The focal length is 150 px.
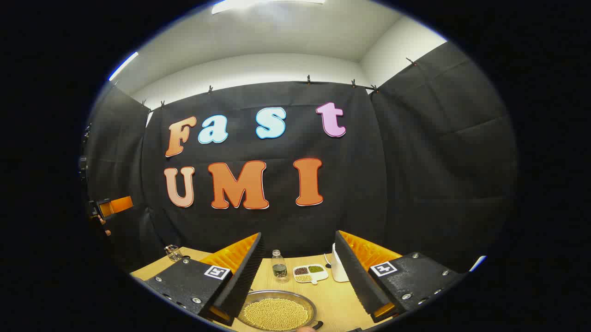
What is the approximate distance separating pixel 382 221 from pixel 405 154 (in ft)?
1.621

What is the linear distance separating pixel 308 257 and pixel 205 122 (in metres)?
1.104

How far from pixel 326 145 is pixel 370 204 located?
49.0cm

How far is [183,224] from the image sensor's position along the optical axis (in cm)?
68.4

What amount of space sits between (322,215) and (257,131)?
662mm

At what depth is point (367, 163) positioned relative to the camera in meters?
0.845

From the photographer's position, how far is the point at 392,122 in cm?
78.3

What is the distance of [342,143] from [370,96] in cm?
59.9

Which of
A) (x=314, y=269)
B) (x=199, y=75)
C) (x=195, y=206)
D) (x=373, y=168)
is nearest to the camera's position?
(x=314, y=269)

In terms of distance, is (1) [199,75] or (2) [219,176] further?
(1) [199,75]

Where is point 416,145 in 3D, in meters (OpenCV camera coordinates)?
(0.682, -0.159, 0.620)

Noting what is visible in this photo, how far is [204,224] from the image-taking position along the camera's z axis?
0.717 metres

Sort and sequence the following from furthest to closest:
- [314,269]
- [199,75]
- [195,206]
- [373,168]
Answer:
[199,75] → [373,168] → [195,206] → [314,269]

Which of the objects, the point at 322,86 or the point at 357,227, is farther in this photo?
the point at 322,86

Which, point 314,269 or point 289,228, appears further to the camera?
point 289,228

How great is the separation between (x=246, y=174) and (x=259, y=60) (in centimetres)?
128.7

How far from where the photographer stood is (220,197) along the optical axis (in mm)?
747

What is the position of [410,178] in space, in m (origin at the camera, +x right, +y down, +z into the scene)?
(0.646, 0.057, 0.650)

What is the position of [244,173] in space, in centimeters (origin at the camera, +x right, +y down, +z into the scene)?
(-28.1, 2.1, 77.9)

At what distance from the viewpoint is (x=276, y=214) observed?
2.543 ft

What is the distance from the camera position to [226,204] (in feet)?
2.456

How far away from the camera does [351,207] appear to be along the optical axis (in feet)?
2.640

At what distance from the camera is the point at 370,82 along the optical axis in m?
1.070
